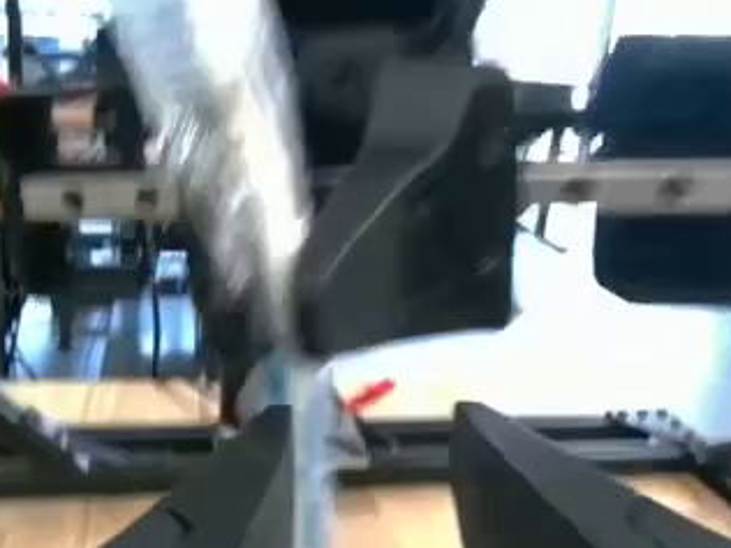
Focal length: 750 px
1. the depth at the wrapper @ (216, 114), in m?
Its depth is about 0.100 m.
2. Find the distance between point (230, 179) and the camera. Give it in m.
About 0.103 m from the camera.
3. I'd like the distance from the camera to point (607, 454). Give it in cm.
The depth is 61.5 cm.
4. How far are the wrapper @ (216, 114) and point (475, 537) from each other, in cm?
I'd say 6.4 cm.
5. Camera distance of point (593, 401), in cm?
Depth: 70.8 cm.
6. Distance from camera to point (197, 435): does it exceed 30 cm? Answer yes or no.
Yes
